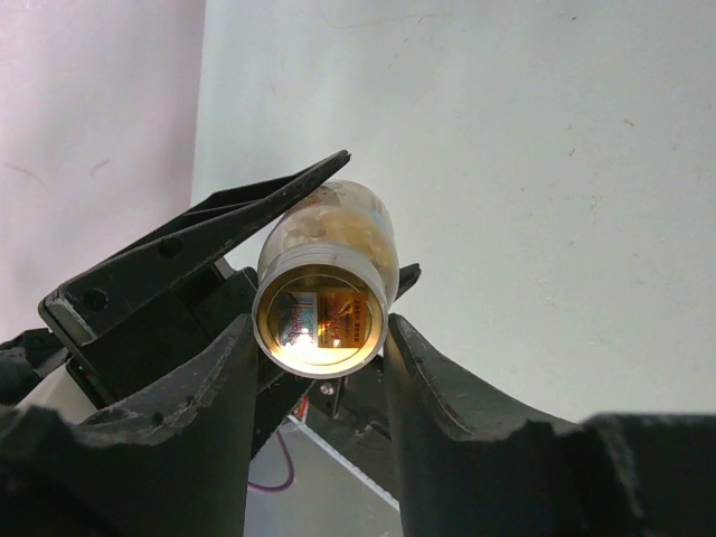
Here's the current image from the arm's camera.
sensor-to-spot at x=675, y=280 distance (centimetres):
31.0
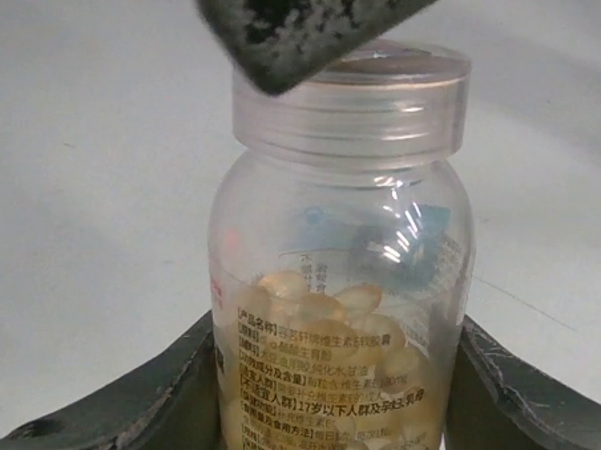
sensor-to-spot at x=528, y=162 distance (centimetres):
39.0
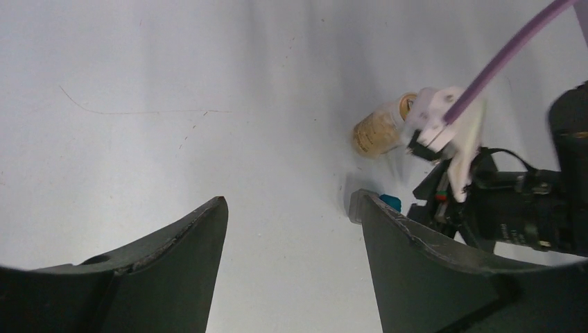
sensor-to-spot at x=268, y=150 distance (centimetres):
33.9
